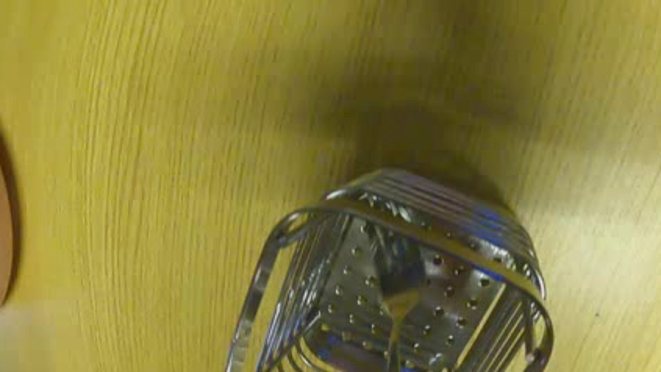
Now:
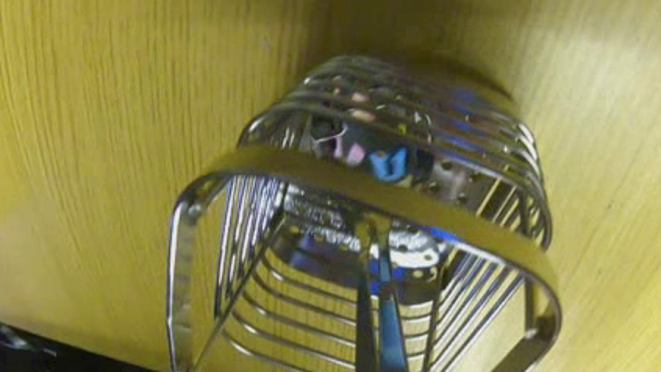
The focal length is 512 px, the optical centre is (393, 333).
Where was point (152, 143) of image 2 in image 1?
[211, 236]
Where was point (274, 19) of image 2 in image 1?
[331, 135]
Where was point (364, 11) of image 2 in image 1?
[405, 139]
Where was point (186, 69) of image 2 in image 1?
[254, 174]
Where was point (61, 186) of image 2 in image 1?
[117, 266]
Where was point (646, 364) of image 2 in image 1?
out of view
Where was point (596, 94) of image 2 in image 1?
[583, 210]
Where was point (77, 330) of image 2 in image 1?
out of view
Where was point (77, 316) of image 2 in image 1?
out of view
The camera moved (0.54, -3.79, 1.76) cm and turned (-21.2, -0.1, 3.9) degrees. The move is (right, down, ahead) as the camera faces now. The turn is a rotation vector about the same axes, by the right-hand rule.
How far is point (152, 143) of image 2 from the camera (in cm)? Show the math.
In image 1: (211, 236)
Lens distortion: too large to triangulate
Depth by eye ≈ 18.0 cm
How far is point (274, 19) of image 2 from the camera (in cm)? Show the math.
In image 1: (331, 135)
Lens distortion: too large to triangulate
Depth by eye ≈ 13.2 cm
